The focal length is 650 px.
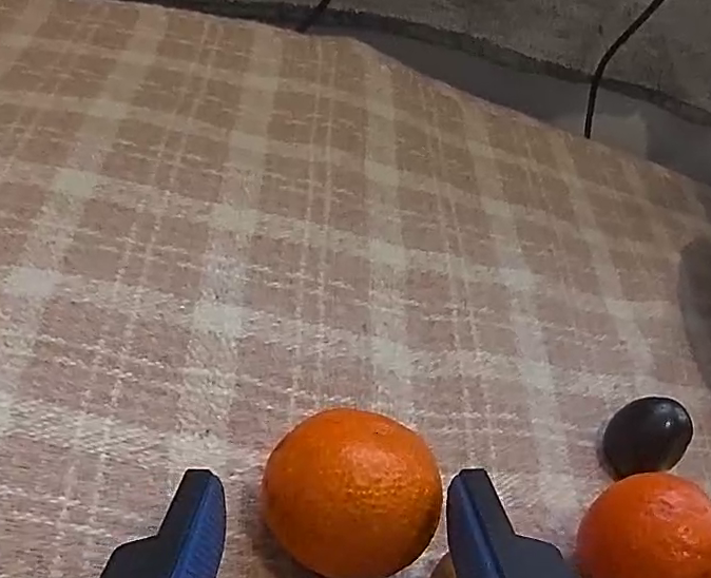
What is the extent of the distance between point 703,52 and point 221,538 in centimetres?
35.0

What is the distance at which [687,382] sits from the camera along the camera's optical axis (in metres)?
0.221

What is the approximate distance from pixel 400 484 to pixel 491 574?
3.2cm

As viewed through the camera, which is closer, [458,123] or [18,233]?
[18,233]

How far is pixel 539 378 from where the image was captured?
0.192m

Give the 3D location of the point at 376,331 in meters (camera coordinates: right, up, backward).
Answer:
(0.006, -0.012, -0.179)

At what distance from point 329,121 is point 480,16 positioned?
0.118 m

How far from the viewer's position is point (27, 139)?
0.176 metres

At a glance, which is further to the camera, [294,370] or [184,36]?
[184,36]

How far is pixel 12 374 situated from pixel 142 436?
33mm

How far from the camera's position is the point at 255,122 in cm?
22.2

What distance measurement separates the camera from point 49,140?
179mm

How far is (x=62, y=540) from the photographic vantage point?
0.362 feet

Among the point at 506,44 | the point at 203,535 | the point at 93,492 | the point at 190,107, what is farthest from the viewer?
the point at 506,44

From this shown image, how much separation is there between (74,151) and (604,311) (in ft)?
0.624

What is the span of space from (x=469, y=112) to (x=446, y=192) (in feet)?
0.236

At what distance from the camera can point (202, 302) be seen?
0.163 metres

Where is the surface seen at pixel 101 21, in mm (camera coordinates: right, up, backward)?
(-100, 108, -230)

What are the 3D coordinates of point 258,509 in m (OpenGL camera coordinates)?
(-0.021, -0.047, -0.132)

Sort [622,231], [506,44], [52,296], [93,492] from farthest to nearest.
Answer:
[506,44] → [622,231] → [52,296] → [93,492]

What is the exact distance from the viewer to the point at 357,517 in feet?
0.366

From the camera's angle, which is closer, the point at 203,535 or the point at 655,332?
the point at 203,535

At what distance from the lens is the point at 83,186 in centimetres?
17.3
